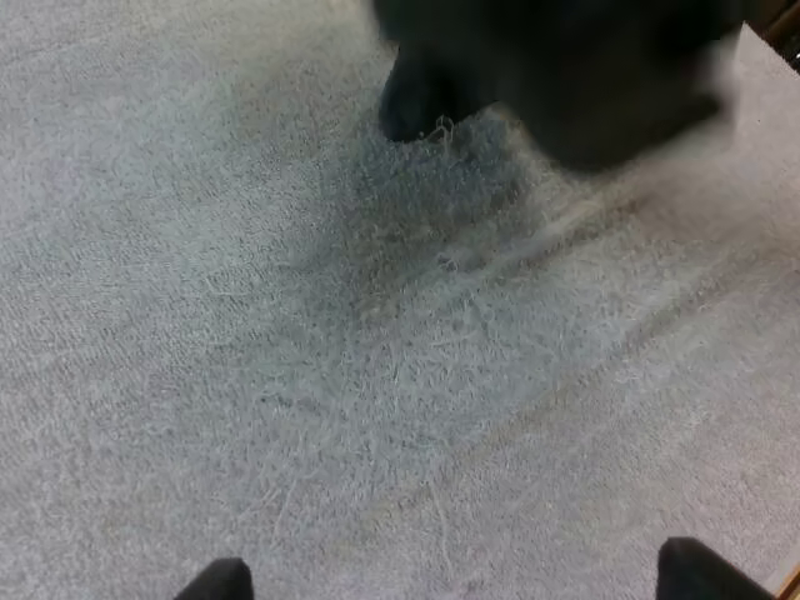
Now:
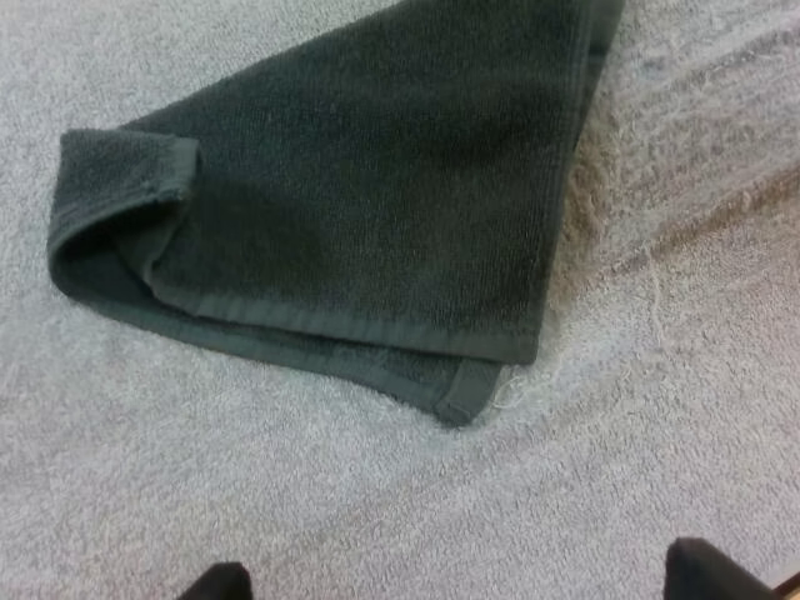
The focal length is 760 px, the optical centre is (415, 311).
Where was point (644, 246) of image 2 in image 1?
[427, 478]
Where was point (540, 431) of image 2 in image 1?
out of view
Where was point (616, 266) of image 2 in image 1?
[403, 502]
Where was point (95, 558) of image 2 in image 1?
out of view
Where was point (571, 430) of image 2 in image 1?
out of view
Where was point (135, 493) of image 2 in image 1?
out of view
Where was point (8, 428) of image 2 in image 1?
out of view
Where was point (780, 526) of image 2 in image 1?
out of view
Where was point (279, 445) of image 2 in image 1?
out of view
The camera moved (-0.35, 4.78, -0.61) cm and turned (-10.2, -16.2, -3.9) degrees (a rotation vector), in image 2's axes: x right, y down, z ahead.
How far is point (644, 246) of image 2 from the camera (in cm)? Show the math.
In image 1: (427, 478)
Lens distortion: small
Without the rotation = (427, 478) rotated by (10.2, 16.2, 3.9) degrees = (639, 351)
Disparity in y = 351 − 246 = 105 px
Pixels from centre = 351 − 311 = 40 px
Depth = (focal length × move down − pixels from centre × move ahead) ÷ disparity = (760 × 4.78 − 40 × (-0.61)) ÷ 105 = (3632.8 − (-24.4)) ÷ 105 = 3657.2 ÷ 105 = 34.8 cm
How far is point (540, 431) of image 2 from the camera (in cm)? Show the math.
In image 1: out of view, so can't triangulate
Estimated depth ≈ 32.6 cm
